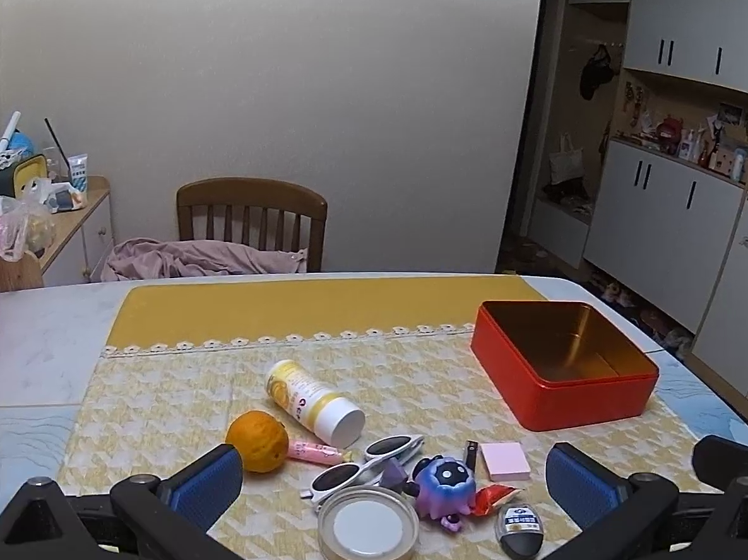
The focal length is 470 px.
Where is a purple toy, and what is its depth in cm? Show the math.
Location: (447, 494)
Endpoints: (430, 517), (457, 459)
Size in the image = √((457 − 430)² + (517 − 459)²) = 64 px
True size ≈ 5.2 cm
Distance = focal length × true size ÷ size in the image = 470 × 5.2 ÷ 64 = 38.2 cm
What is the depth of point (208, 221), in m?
1.26
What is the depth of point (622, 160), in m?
2.42
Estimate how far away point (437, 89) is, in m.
1.30
